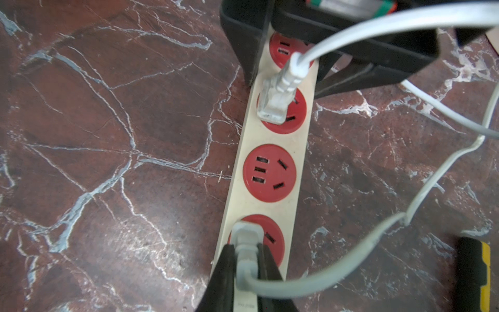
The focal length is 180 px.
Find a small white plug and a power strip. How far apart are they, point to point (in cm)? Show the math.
Small white plug: at (279, 87), depth ≈ 9.6 cm
Power strip: at (243, 206), depth ≈ 11.1 cm
Gap in the image plane ≈ 6.8 cm
Depth gap = 11.1 - 9.6 = 1.5 cm
Total distance = √(gap in the image plane² + depth gap²) = √(6.8² + 1.5²) = 7.0 cm
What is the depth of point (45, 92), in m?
0.134
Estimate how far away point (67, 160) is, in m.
0.131
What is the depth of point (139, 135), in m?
0.139
